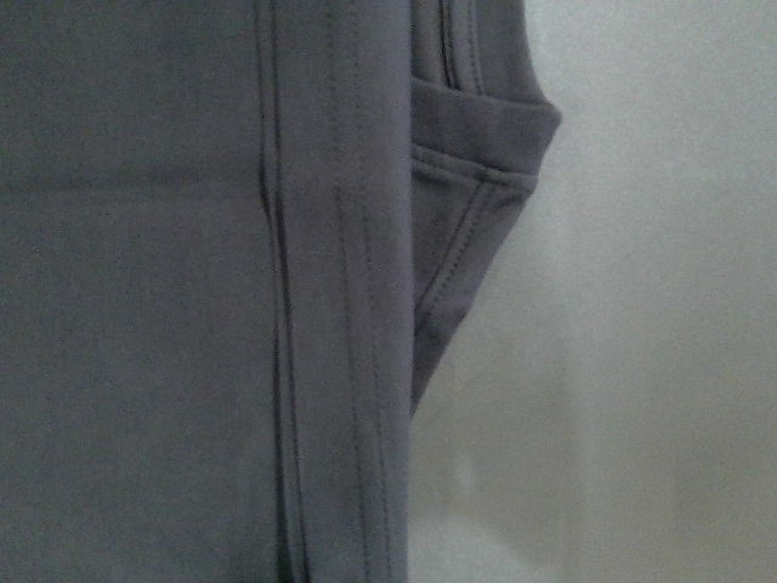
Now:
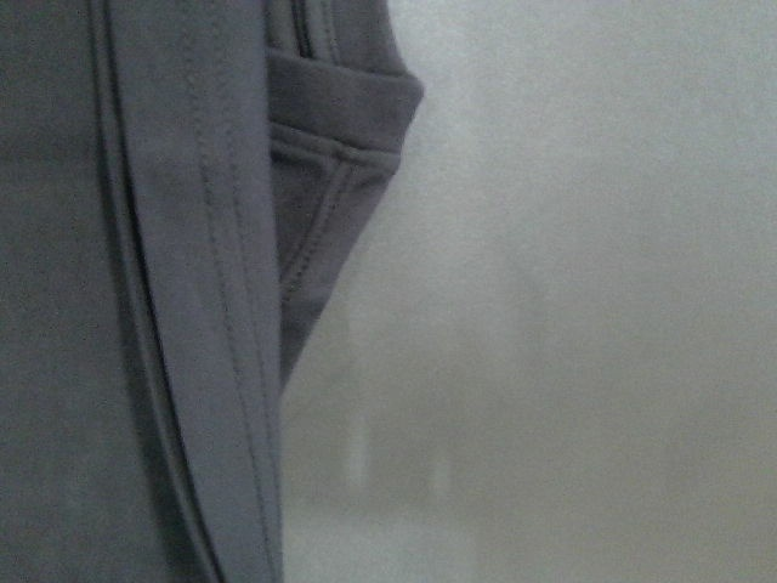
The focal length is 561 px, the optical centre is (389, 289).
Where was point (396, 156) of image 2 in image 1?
[533, 177]
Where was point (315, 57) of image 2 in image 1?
[461, 88]
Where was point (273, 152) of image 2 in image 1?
[420, 174]
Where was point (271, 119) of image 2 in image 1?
[418, 144]
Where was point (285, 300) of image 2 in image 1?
[429, 308]
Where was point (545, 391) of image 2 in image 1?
[666, 403]
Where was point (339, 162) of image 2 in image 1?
[481, 183]
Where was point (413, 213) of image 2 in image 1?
[545, 229]
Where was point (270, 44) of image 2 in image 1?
[424, 75]
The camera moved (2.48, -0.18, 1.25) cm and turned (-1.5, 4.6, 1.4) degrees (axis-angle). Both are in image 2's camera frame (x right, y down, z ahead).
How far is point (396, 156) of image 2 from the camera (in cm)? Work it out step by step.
Match in image 1: (533, 177)
Lens distortion: small
Corrected for the turn = (533, 177) rotated by (1.5, -4.6, -1.4) degrees = (484, 161)
Disparity in x = 484 - 396 = 88 px
Pixels from centre = 484 - 389 = 95 px
Depth = (focal length * move right - pixels from centre * move ahead) / disparity = (561 * 2.48 - 95 * 1.25) / 88 = (1391.28 - 118.75) / 88 = 1272.53 / 88 = 14.5 cm
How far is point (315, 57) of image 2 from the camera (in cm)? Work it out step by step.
Match in image 1: (461, 88)
Lens distortion: small
Corrected for the turn = (461, 88) rotated by (1.5, -4.6, -1.4) degrees = (411, 72)
Disparity in x = 411 - 315 = 96 px
Pixels from centre = 411 - 389 = 22 px
Depth = (focal length * move right - pixels from centre * move ahead) / disparity = (561 * 2.48 - 22 * 1.25) / 96 = (1391.28 - 27.5) / 96 = 1363.78 / 96 = 14.2 cm
